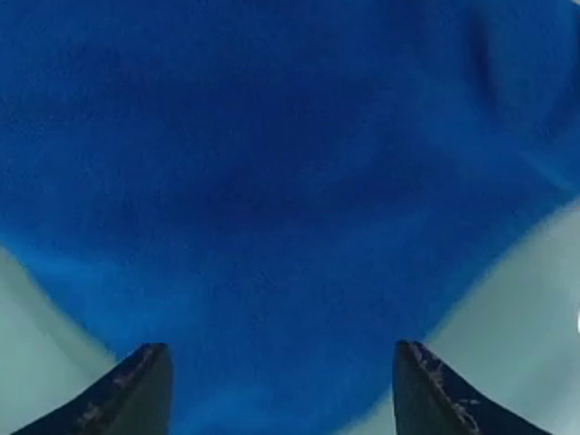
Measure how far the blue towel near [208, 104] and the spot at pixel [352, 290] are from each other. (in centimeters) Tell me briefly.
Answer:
6.4cm
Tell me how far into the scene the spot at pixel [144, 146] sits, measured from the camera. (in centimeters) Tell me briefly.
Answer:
Approximately 18.8cm.
